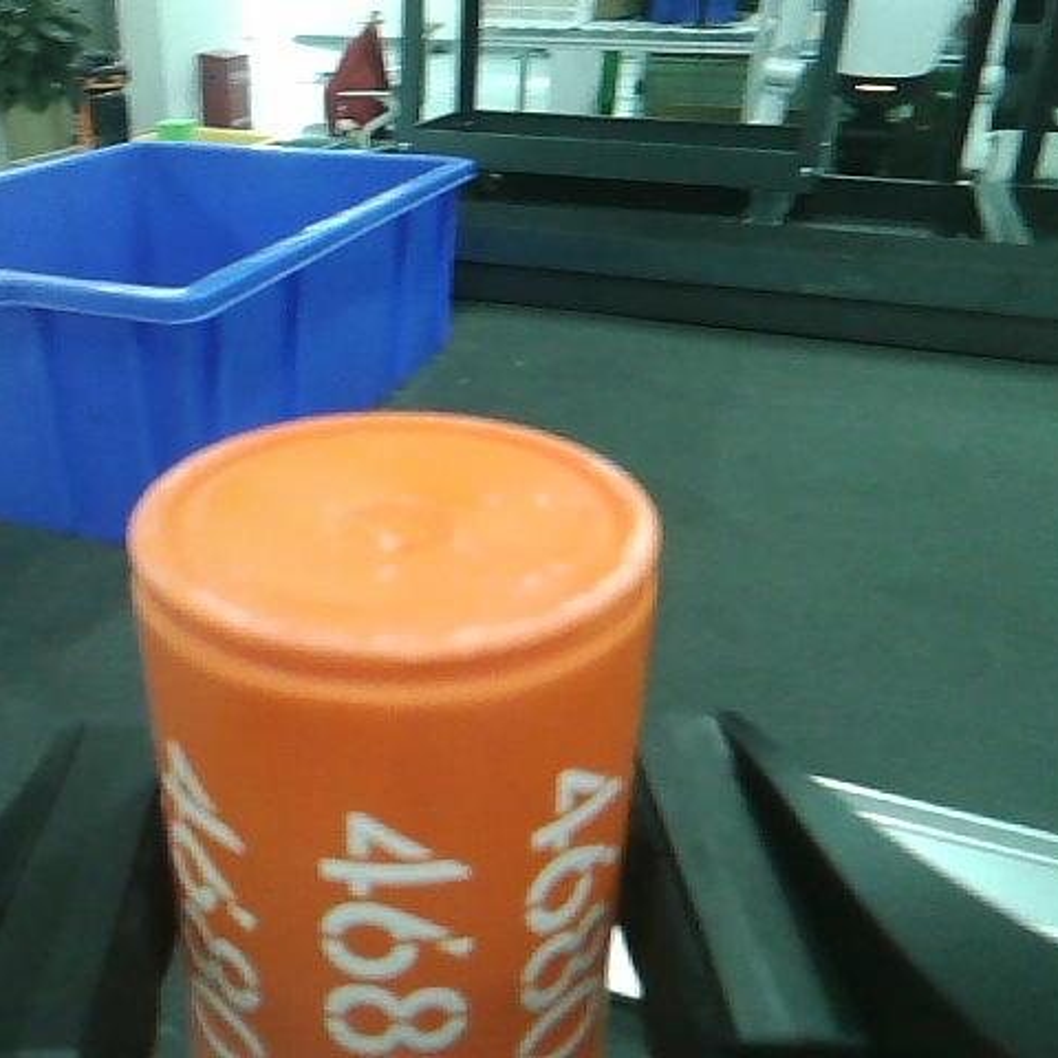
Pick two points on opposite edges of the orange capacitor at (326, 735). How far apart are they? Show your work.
Real size ~ 4.0 cm
Endpoints: (155, 735), (638, 735)
Size in the image = 638 - 155 = 483 px
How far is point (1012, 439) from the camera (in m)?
0.825
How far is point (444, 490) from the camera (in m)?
0.100
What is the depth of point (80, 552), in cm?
67.6
